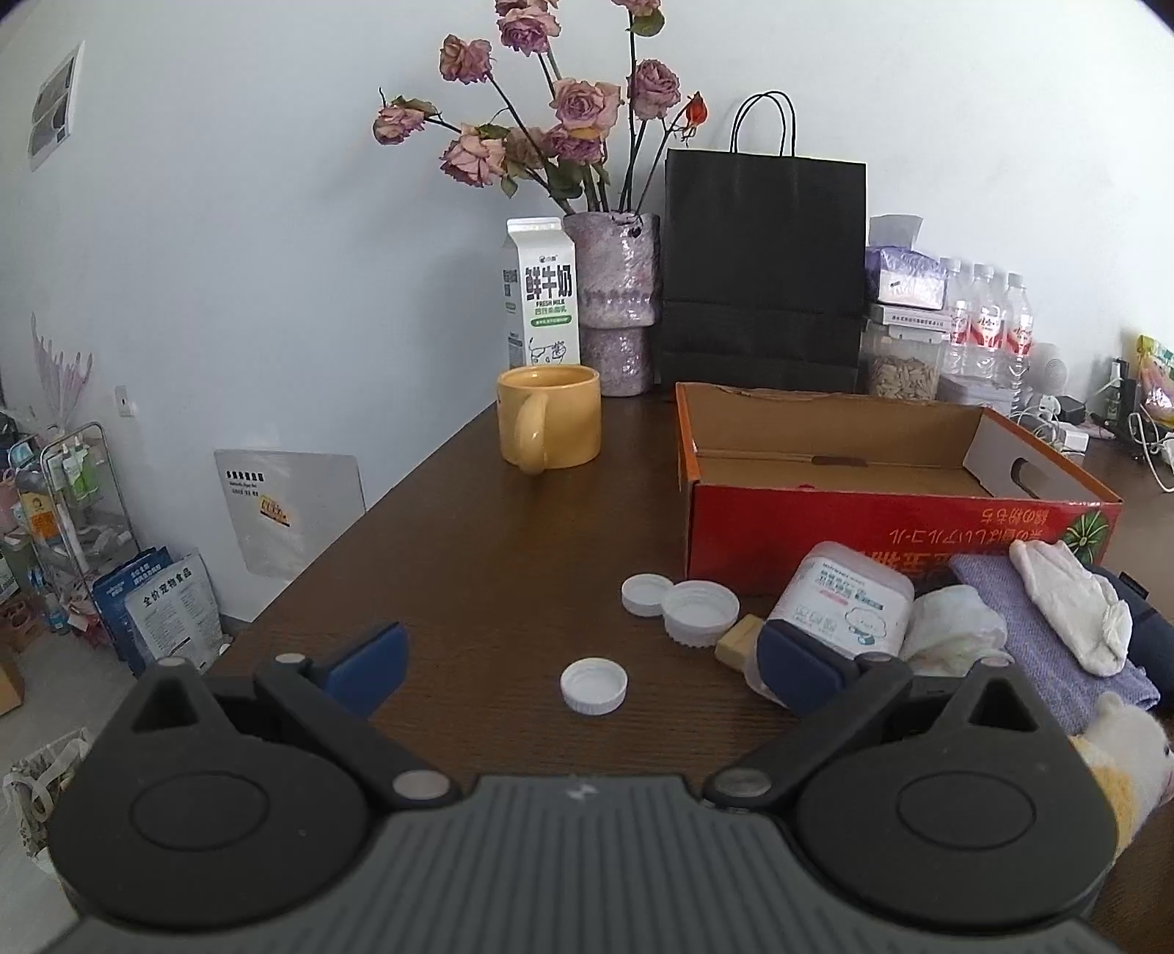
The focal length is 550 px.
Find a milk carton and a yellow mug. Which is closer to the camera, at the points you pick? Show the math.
Milk carton: pixel (540, 253), depth ≈ 58.9 cm
Yellow mug: pixel (548, 405), depth ≈ 45.6 cm
Depths: 45.6 < 58.9
Answer: yellow mug
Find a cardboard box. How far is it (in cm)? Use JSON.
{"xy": [780, 468], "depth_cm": 47.5}
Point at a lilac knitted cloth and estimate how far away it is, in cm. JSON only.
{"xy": [1025, 624], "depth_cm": 21.1}
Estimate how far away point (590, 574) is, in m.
0.335
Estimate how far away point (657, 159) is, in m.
0.637
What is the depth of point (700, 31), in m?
0.559
